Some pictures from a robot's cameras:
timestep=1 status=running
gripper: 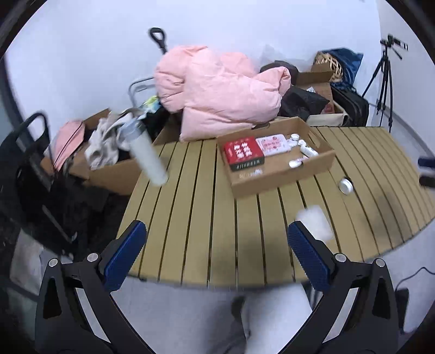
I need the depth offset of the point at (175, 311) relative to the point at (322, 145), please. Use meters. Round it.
0.16 meters
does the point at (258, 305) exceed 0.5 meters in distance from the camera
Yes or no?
No
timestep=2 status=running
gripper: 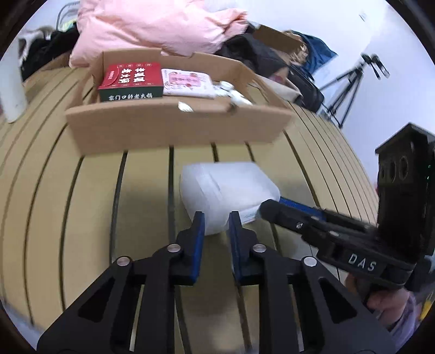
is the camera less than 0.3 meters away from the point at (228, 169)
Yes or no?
Yes
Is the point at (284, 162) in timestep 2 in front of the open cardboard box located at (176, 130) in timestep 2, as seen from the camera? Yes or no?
No
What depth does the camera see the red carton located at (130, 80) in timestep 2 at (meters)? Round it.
0.21 meters
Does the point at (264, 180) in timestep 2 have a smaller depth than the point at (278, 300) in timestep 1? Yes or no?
Yes
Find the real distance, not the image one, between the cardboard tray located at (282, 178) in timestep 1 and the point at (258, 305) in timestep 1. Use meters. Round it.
0.30 meters
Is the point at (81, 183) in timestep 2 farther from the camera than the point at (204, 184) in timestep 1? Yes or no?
No
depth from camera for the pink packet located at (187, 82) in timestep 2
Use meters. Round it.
0.28 meters
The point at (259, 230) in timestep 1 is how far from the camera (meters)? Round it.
0.36 meters
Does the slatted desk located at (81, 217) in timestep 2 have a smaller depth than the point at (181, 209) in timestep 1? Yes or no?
Yes
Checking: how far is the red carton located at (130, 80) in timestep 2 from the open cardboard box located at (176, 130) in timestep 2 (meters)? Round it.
0.14 meters
